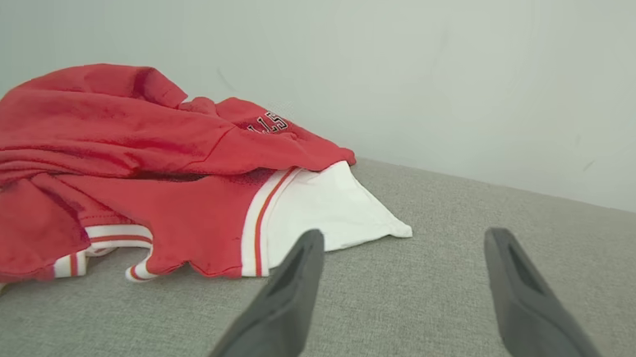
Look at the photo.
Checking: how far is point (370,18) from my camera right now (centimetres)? 57.6 centimetres
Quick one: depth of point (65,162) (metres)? 0.313 metres
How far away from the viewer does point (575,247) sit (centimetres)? 32.0 centimetres
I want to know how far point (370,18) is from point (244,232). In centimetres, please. 39.6 centimetres
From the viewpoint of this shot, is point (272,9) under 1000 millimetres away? Yes
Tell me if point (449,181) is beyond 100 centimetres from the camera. No
